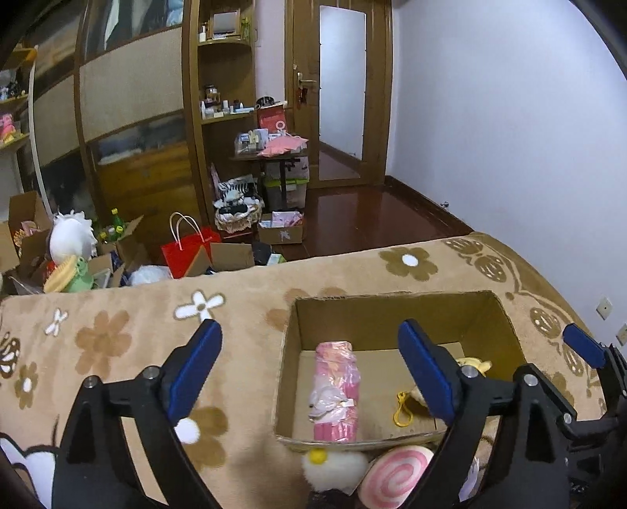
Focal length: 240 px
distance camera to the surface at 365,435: 21.5 centimeters.
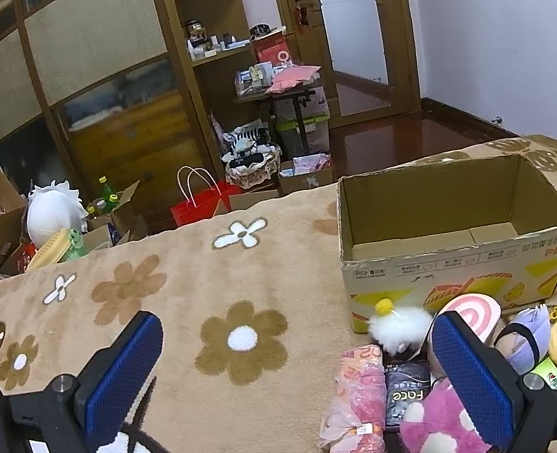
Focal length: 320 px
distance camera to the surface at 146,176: 151.4 centimeters.
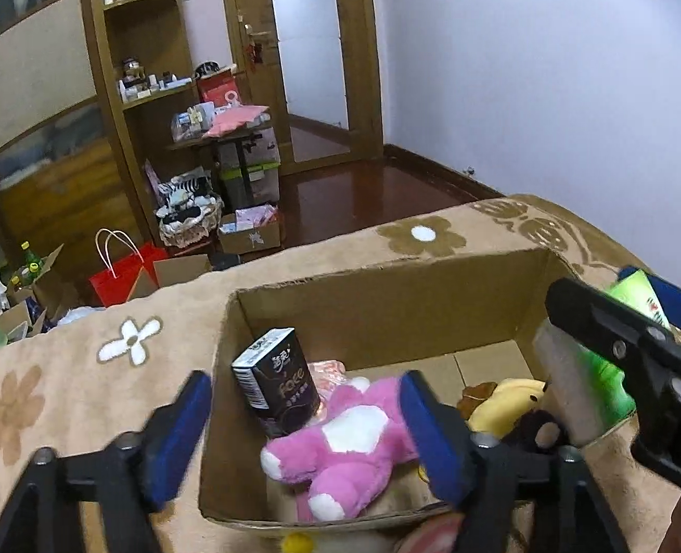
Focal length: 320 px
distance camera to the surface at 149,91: 90.3 centimeters.
